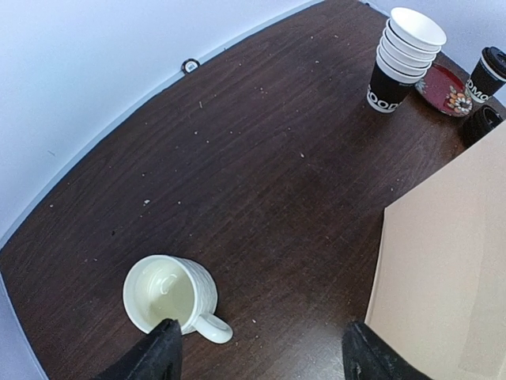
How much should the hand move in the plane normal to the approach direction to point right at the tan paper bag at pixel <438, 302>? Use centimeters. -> Right: 15.0 cm; down: 6.9 cm.
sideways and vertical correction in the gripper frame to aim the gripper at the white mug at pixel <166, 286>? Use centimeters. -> Left: 12.8 cm; down: 15.6 cm.
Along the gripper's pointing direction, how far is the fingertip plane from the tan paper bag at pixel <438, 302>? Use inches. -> 2.6 in.
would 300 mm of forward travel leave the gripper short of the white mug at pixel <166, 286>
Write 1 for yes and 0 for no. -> 0
